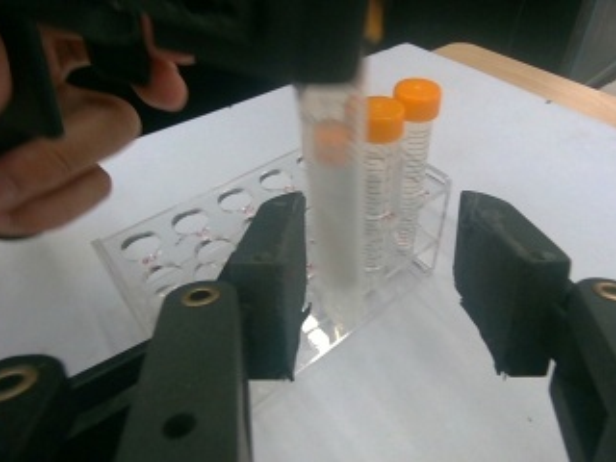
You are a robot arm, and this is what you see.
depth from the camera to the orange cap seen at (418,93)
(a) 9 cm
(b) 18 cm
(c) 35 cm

b

